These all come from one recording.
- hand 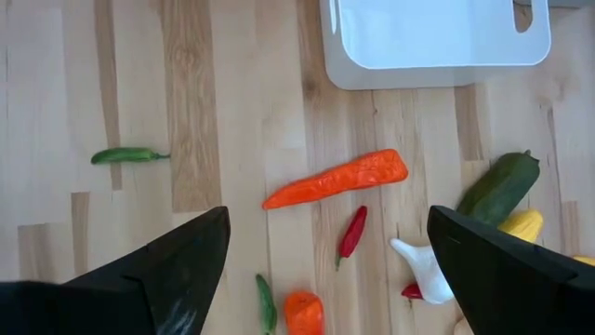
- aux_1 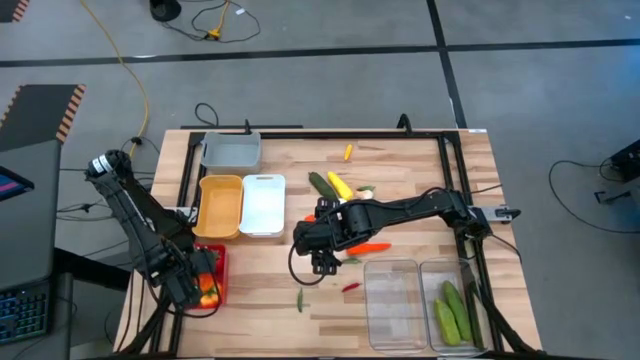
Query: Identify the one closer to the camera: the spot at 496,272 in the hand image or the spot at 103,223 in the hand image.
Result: The spot at 496,272 in the hand image
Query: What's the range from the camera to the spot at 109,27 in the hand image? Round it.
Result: 0.28 meters
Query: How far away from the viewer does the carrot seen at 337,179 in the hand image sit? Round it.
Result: 0.29 meters
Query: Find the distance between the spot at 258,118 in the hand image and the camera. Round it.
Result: 0.31 meters
